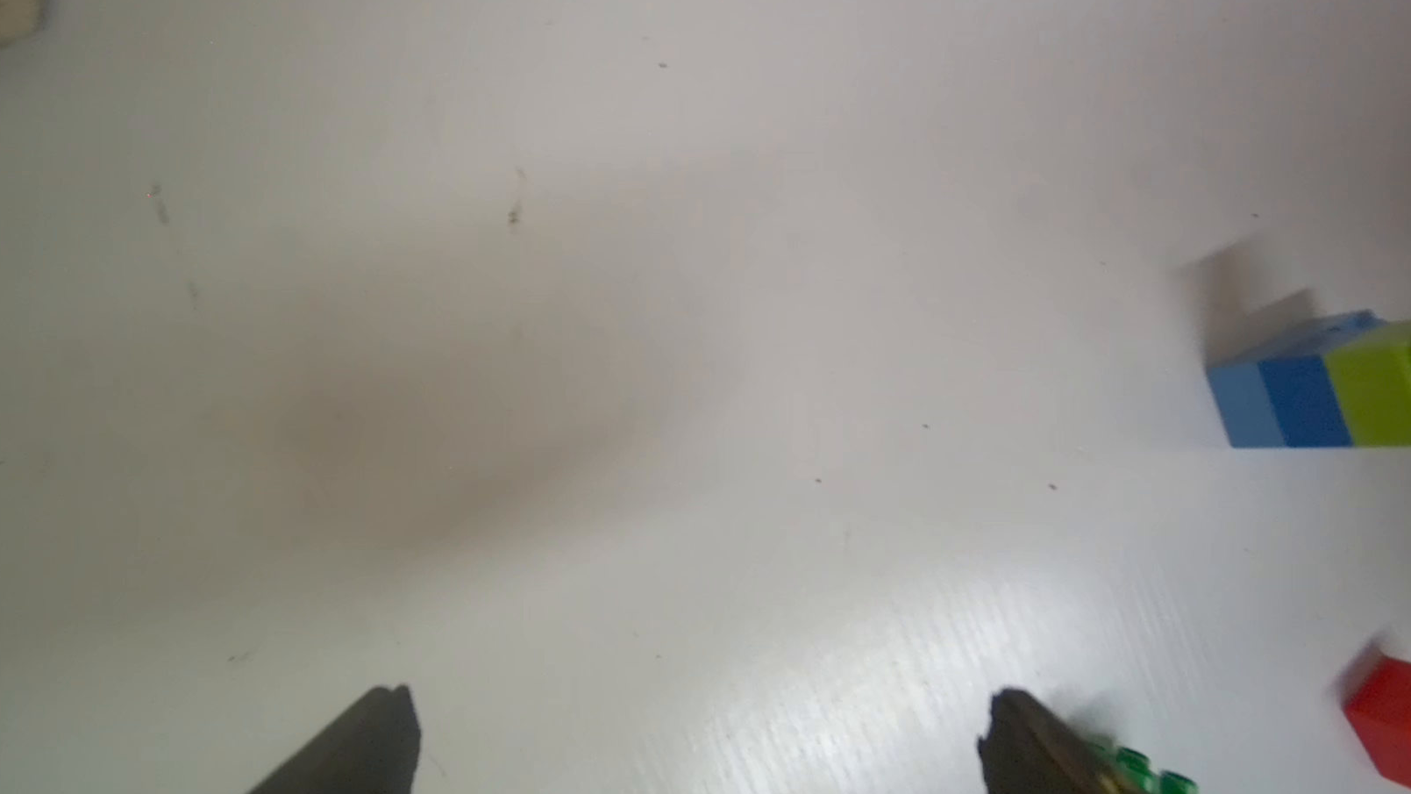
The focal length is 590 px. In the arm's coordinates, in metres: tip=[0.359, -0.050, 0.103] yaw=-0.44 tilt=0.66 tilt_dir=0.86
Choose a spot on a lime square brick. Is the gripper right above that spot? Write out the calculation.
Lime square brick: pixel (1395, 412)
Going straight down, the gripper lands at: (643, 608)
Gap right in the picture ≈ 0.230 m
Gap up in the picture ≈ 0.055 m
Picture right, in the arm's axes = (cos(yaw), sin(yaw)) = (cos(-0.44), sin(-0.44)) = (0.905, -0.426)
Picture up, in the arm's axes = (-sin(yaw), cos(yaw)) = (0.426, 0.905)
Move = gap right × picture right + gap up × picture up = 0.230 × (0.905, -0.426) + 0.055 × (0.426, 0.905) = (0.232, -0.048) m
Target = tip + move = (0.359, -0.050) + (0.232, -0.048) = (0.591, -0.098) m
Distance to move = √(0.232² + (-0.048)²) = 0.237 m
Lined up (within 0.02 m)? 0.237 ≥ 0.02, so no
